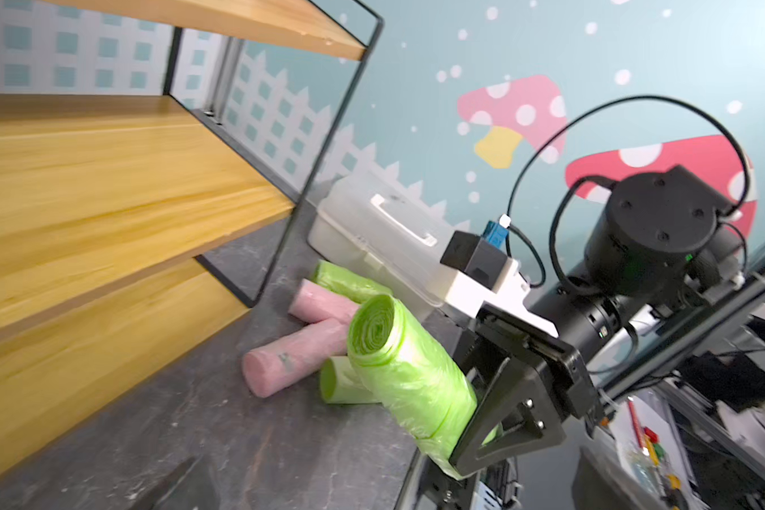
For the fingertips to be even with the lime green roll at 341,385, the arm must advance 288 millimetres.
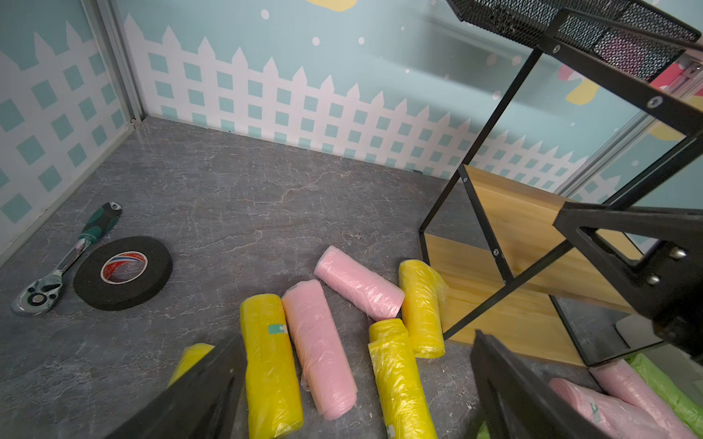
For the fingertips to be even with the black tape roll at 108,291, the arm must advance 149 millimetres.
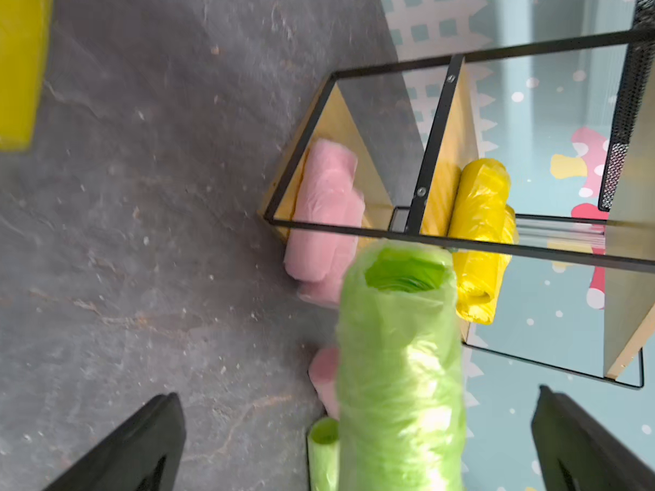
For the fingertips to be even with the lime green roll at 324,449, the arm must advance 225 millimetres.
